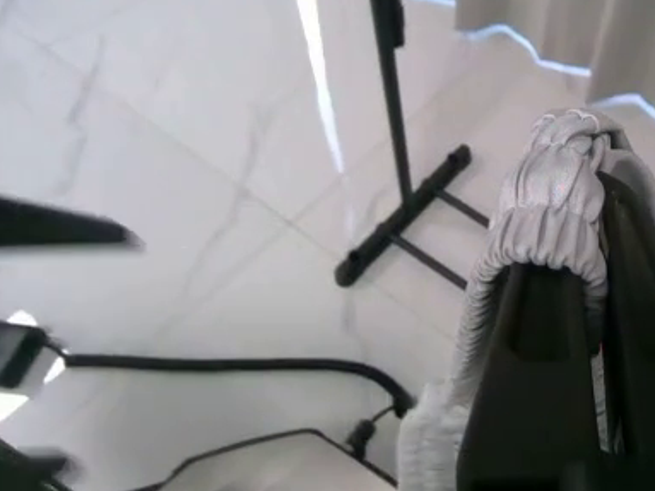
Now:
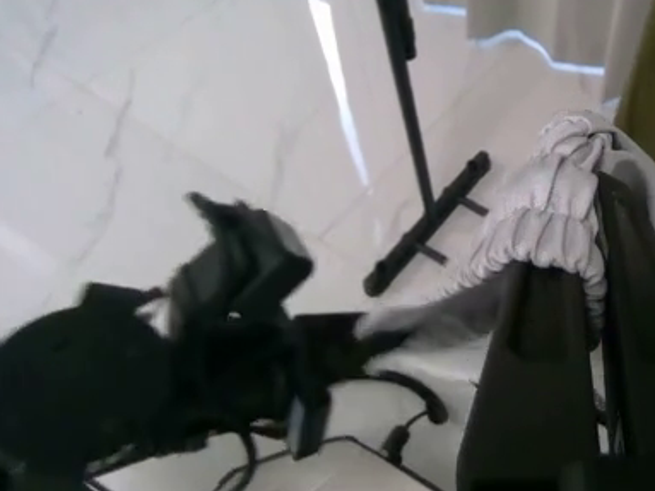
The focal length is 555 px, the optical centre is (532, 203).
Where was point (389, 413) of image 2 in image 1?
[355, 406]
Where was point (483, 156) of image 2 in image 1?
[464, 150]
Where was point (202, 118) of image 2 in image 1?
[175, 92]
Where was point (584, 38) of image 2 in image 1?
[572, 38]
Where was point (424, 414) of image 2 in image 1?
[391, 409]
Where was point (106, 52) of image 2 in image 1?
[75, 14]
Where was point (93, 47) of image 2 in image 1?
[61, 8]
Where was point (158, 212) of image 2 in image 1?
[122, 186]
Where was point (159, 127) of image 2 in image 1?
[128, 97]
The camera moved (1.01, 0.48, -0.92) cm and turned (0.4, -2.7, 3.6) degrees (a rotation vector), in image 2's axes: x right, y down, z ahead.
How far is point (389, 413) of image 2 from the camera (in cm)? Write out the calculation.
Same point in image 1: (355, 406)
Lens distortion: small
With the camera's turn undone = (355, 406) rotated by (-0.4, 2.7, -3.6) degrees = (396, 417)
Shift in x = 396 − 389 = 7 px, too small to triangulate
Estimated depth ≈ 96.5 cm
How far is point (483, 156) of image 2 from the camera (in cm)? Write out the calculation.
Same point in image 1: (464, 150)
Lens distortion: small
With the camera's turn undone = (464, 150) rotated by (-0.4, 2.7, -3.6) degrees = (487, 158)
Shift in x = 487 − 483 = 4 px, too small to triangulate
Estimated depth ≈ 125.4 cm
